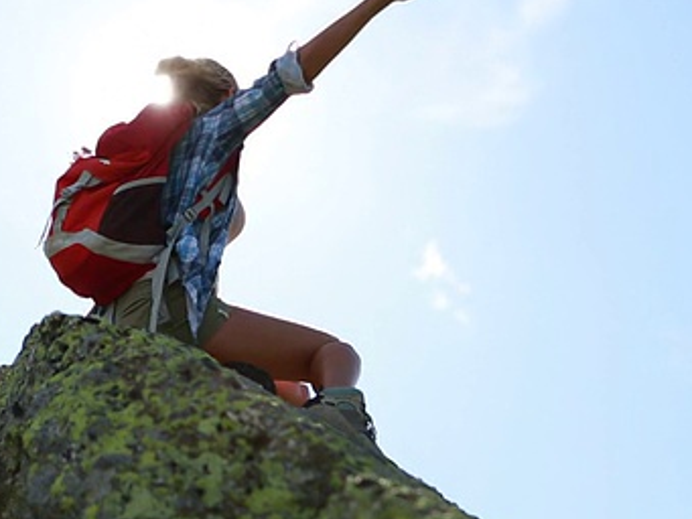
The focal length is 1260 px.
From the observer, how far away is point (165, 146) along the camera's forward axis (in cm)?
863

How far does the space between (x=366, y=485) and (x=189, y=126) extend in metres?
4.29

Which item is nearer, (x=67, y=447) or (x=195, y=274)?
(x=67, y=447)

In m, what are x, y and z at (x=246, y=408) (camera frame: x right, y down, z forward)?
(-0.46, 0.69, 5.86)

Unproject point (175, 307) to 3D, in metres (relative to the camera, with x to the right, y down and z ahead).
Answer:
(-1.16, 0.33, 8.56)

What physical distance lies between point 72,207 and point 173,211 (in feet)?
2.34

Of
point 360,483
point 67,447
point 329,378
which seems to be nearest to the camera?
point 360,483

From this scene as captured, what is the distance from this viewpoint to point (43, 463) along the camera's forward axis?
614 centimetres

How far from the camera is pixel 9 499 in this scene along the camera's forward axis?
21.2 ft

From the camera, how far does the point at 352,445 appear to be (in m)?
5.84

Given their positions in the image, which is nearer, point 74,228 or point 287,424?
point 287,424

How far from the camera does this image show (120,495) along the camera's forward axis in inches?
226

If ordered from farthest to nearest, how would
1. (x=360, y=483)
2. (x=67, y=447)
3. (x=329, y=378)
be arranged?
(x=329, y=378), (x=67, y=447), (x=360, y=483)

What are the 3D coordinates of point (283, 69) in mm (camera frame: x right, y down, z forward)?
(-411, -1246, 8238)

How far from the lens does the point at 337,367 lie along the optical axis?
845 centimetres

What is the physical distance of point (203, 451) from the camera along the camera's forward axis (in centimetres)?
573

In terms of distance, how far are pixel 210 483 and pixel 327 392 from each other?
2534 millimetres

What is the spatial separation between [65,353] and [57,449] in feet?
2.64

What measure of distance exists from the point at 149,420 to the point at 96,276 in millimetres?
2664

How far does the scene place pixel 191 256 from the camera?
8435mm

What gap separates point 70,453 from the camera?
238 inches

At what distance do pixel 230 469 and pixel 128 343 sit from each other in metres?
1.27

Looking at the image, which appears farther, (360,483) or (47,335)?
(47,335)
